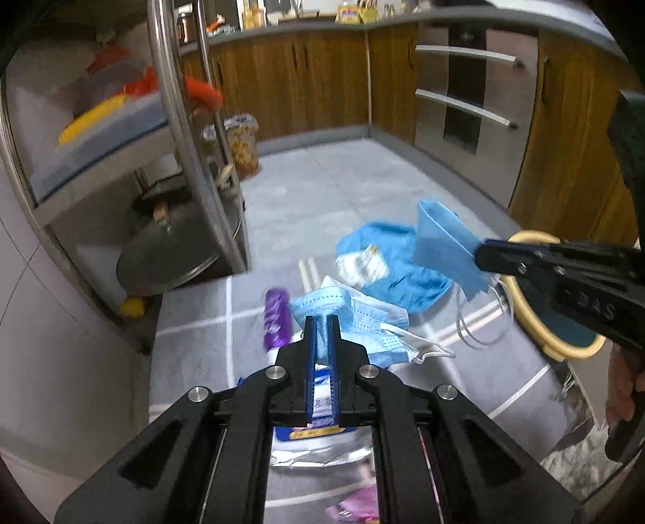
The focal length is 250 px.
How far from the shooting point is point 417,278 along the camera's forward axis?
320 mm

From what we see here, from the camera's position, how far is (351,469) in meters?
0.178

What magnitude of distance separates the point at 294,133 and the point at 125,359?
1.374 meters

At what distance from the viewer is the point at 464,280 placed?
163 mm

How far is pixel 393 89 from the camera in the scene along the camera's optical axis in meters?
1.010

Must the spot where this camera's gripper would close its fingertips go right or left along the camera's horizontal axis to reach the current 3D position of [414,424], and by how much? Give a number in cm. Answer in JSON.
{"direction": "right", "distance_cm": 2.5}

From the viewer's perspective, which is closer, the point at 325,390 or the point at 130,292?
the point at 325,390

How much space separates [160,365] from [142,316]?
0.460 feet

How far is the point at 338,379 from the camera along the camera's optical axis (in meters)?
0.076

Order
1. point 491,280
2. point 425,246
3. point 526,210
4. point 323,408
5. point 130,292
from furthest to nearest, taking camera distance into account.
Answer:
point 526,210, point 130,292, point 323,408, point 425,246, point 491,280

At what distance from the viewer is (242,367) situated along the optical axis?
267 millimetres

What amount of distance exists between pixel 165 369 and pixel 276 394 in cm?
29.0

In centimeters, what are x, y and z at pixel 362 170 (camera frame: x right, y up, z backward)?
(19.9, 44.3, -111.0)

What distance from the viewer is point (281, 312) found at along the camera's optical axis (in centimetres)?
28.9

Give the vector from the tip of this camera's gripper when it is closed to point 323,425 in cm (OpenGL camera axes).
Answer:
(0.3, -11.5, -6.5)

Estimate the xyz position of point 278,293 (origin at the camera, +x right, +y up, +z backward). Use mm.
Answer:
(-53, -37, -308)

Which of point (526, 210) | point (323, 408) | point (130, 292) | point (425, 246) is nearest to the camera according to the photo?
point (425, 246)

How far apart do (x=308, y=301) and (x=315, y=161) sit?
123.3 centimetres

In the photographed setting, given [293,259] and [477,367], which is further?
[293,259]

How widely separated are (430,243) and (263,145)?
1.389 meters

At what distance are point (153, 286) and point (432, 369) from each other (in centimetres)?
45.7

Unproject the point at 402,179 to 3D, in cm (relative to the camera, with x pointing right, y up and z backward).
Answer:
(36.8, 38.0, -102.8)

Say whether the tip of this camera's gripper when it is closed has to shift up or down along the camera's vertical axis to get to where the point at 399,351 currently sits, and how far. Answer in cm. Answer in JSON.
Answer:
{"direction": "down", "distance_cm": 1.9}

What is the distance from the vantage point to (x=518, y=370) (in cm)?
21.3

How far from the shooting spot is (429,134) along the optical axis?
90.3 cm

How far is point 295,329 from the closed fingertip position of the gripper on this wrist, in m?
0.183

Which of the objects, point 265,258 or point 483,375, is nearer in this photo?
point 483,375
